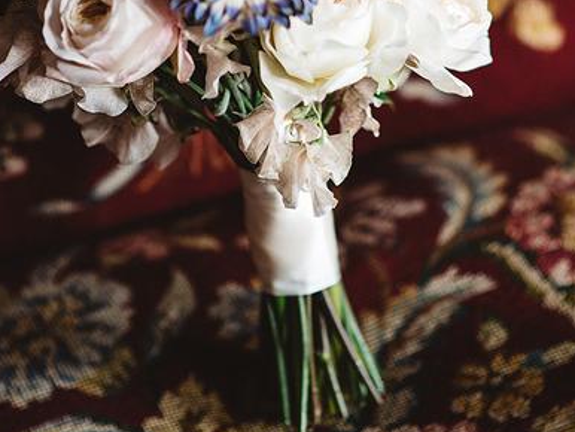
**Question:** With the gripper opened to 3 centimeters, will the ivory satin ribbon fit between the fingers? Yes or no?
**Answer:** No

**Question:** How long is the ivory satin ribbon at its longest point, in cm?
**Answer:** 7.0 centimeters

